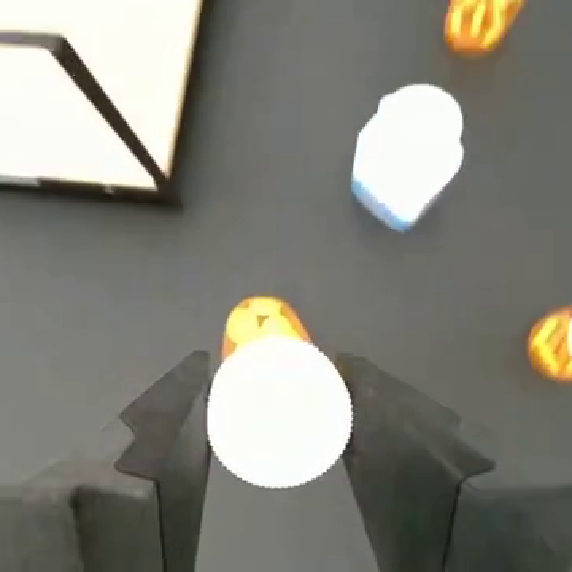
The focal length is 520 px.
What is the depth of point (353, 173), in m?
0.32
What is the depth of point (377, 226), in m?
0.33
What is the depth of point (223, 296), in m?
0.33
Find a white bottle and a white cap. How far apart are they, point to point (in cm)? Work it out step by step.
White bottle: pixel (407, 161), depth ≈ 24.7 cm
White cap: pixel (280, 405), depth ≈ 8.5 cm
Difference across the image ≈ 11.2 cm
Depth difference = 24.7 − 8.5 = 16.2 cm
Straight-line distance = √(difference across the image² + depth difference²) = √(11.2² + 16.2²) = 19.7 cm
